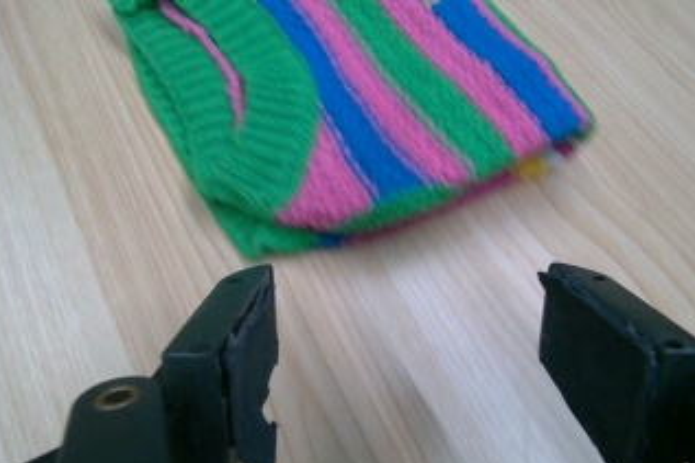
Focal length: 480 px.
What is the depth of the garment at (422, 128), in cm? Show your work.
Real span ~ 15.2 cm
Endpoints: (165, 128), (590, 128)
Span in pixels = 590 - 165 = 425 px
Depth = focal length * real span / span in pixels = 480 * 15.2 / 425 = 17.2 cm
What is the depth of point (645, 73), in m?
0.217
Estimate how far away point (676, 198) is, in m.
0.185
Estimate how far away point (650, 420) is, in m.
0.069
